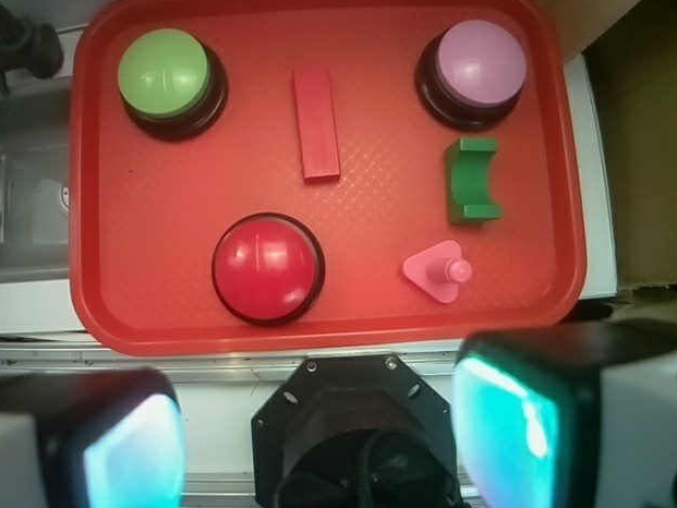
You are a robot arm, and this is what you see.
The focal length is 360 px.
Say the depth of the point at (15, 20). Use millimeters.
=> 246
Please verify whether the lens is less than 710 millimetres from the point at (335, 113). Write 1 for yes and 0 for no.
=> 1
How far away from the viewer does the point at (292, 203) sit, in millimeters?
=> 290
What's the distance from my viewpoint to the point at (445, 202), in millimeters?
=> 298
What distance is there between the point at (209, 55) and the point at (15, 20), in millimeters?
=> 168
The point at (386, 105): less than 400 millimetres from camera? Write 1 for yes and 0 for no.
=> 1
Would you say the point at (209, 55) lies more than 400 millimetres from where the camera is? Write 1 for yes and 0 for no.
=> 0
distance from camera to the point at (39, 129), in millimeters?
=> 288
